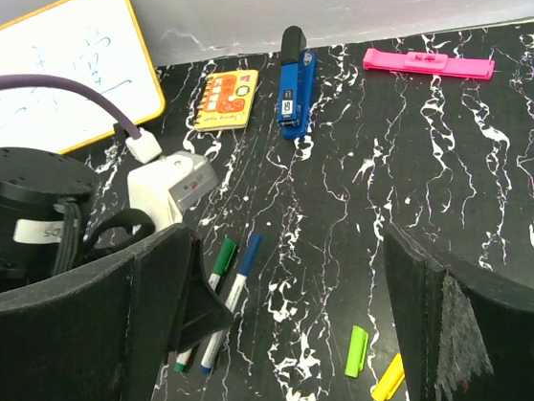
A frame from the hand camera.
Lengthwise, the blue stapler comes in at around 0.148 meters.
In the depth comparison of the blue stapler and the blue pen cap @ (255, 239), the closer one is the blue pen cap.
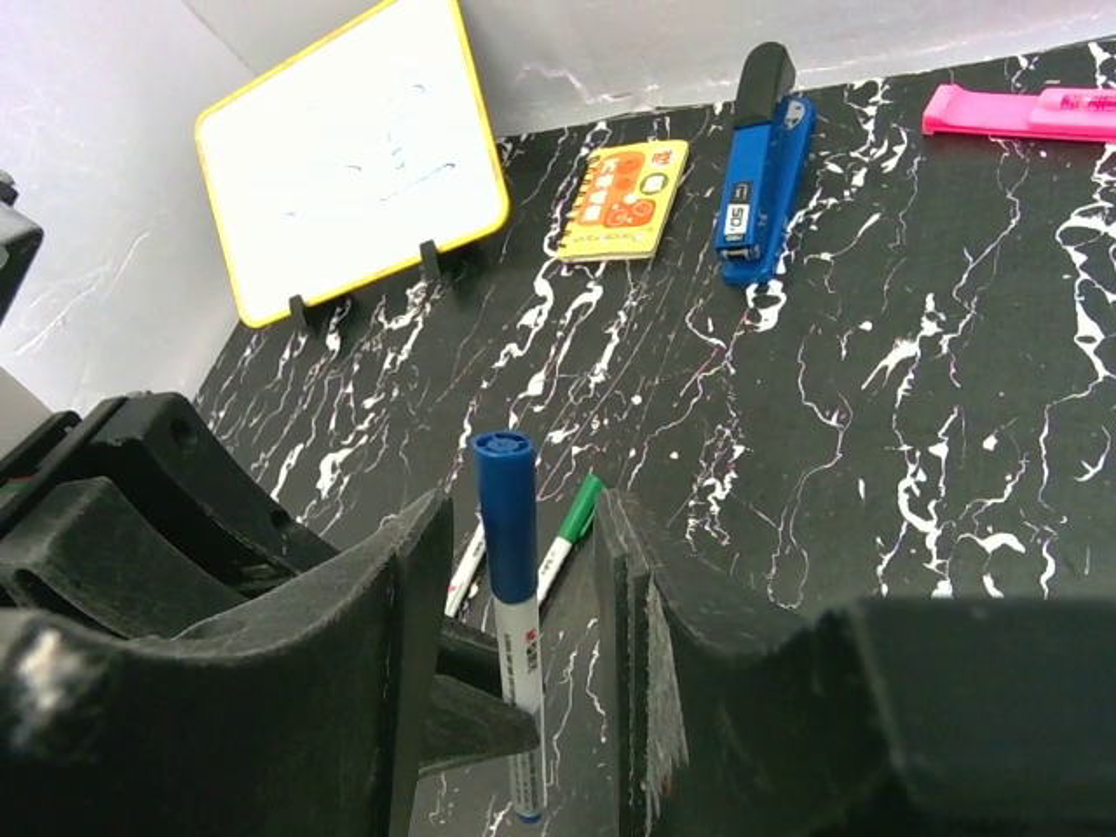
In the depth comparison of the pink bar and the blue pen cap, the closer one is the blue pen cap.
